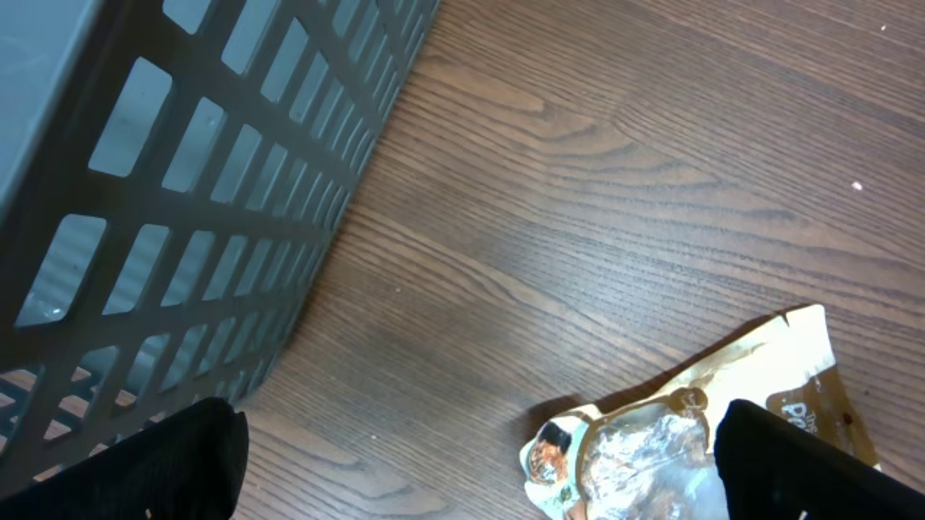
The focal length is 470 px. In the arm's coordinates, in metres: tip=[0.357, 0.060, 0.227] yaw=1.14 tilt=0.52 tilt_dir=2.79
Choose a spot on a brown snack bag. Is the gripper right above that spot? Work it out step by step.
Brown snack bag: pixel (622, 464)
Where the gripper would land: (478, 329)
Gap right in the image: about 0.093 m
Gap up in the image: about -0.084 m
Image right, in the arm's axes = (cos(yaw), sin(yaw)) = (cos(1.14), sin(1.14)) = (0.418, 0.909)
Image up, in the arm's axes = (-sin(yaw), cos(yaw)) = (-0.909, 0.418)
Move = gap right * image right + gap up * image up = 0.093 * (0.418, 0.909) + (-0.084) * (-0.909, 0.418) = (0.115, 0.049) m
New position = tip + move = (0.357, 0.060) + (0.115, 0.049) = (0.472, 0.109) m
Distance to move = sqrt(0.115^2 + 0.049^2) = 0.125 m
Lined up (within 0.02 m)? 0.125 >= 0.02, so no
